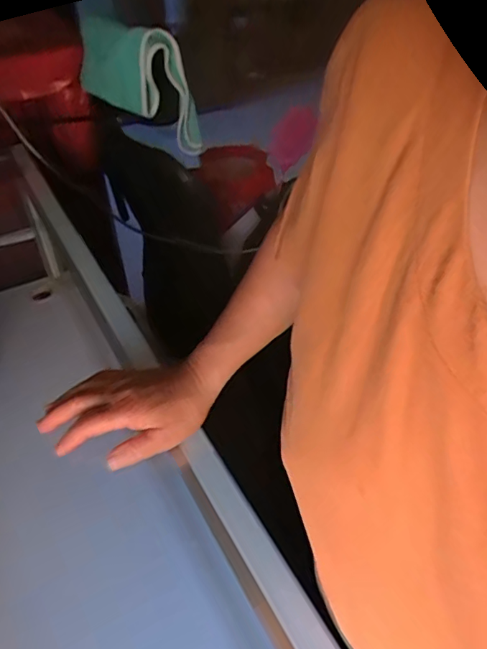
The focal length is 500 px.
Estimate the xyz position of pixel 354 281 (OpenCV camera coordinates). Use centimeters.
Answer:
(5.8, -2.3, 26.4)

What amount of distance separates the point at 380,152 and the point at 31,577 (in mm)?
871

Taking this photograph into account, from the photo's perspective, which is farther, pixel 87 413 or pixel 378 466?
pixel 87 413

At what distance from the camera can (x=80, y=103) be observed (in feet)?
3.132

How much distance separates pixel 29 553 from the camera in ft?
2.741

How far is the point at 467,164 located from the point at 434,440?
0.121 meters

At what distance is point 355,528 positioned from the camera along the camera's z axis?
0.937 feet

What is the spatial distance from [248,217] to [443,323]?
0.970 m

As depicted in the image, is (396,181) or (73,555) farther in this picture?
(73,555)

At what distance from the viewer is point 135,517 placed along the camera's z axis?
0.919 meters

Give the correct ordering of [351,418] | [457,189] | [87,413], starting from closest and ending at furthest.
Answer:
1. [457,189]
2. [351,418]
3. [87,413]

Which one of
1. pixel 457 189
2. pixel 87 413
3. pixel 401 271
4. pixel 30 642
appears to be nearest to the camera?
pixel 457 189

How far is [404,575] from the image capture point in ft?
0.866

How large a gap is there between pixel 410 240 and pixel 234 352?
0.836 feet

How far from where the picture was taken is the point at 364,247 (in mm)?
257

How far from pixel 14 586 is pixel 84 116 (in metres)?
0.853

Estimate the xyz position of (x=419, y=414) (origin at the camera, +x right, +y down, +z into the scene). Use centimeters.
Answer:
(8.1, 4.2, 23.1)

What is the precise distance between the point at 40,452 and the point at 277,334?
601mm

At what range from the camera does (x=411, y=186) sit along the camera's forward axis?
0.232 m

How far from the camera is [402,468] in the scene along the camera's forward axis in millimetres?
241

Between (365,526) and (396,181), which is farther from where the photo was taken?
(365,526)

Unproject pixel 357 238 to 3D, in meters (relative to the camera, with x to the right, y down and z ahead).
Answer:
(0.060, -0.045, 0.263)

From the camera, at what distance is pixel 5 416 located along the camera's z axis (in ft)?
2.801
